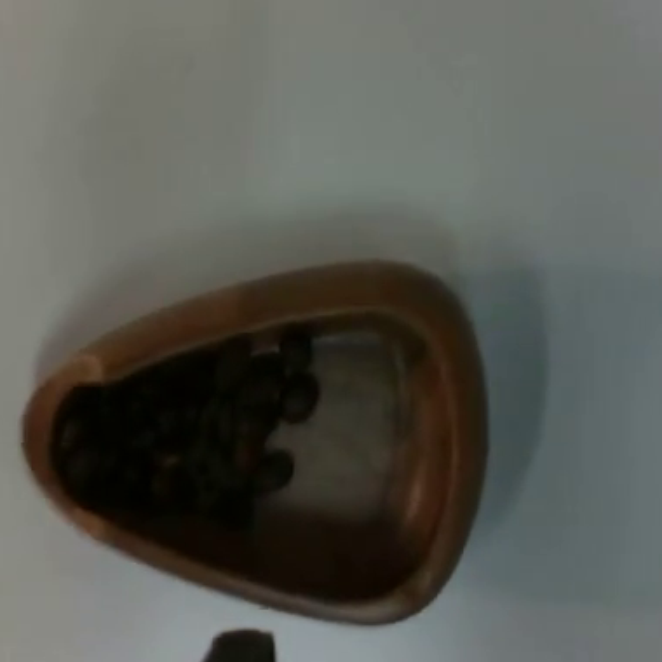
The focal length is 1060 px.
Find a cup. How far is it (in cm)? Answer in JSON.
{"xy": [438, 441], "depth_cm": 22.0}
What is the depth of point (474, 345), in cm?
21.9
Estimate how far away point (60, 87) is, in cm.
22.3
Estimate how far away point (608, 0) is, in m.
0.22
